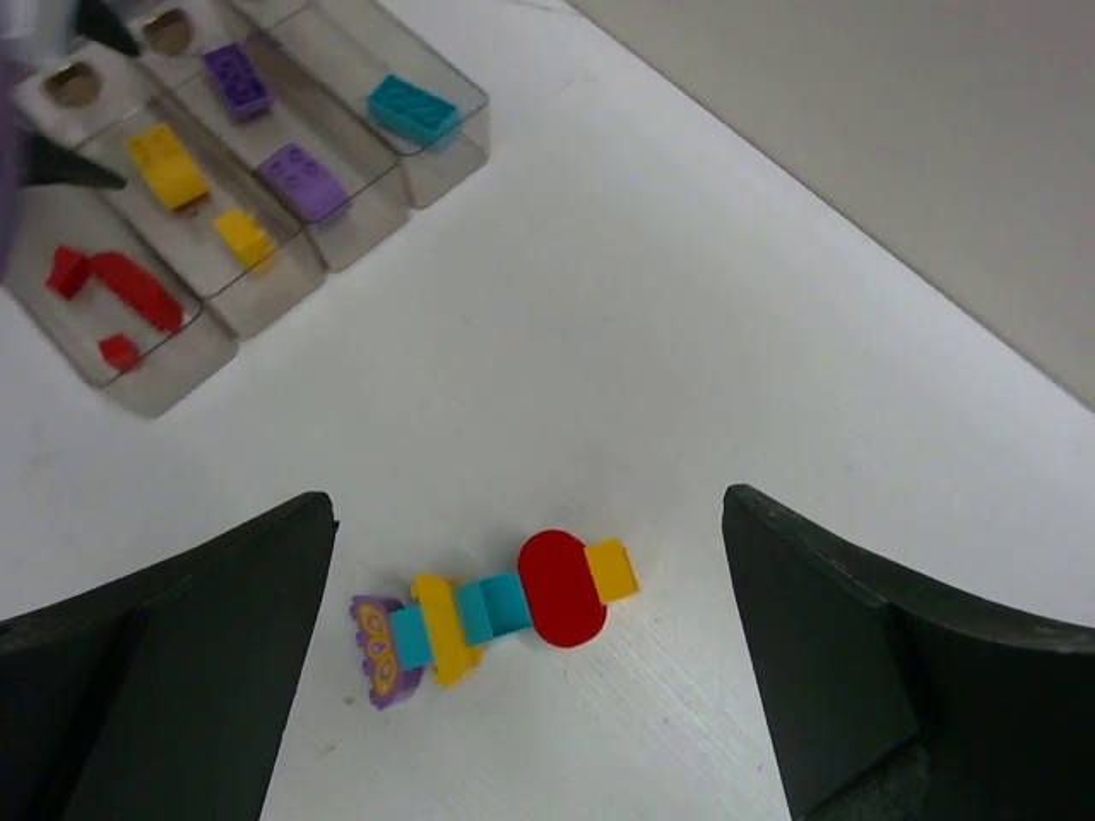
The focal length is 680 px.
> Turned upside down by a half turn, would the image show the purple lego at pixel [245, 94] in its left half?
no
> Suppose a sheet of paper hides the photo's left half. Would most of the purple lego at pixel [245, 94] be hidden?
yes
> If we cropped this photo down to only its right half, would the purple brick at pixel [291, 170] still be in it?
no
> Which half of a non-mirrored copy of this photo contains the yellow brick at pixel [242, 231], left or right?
left
> In pixel coordinates with the origin at the top-left and y increasing downward, which has the smaller y value: the yellow brick at pixel [242, 231] or the purple lego at pixel [245, 94]?
the purple lego
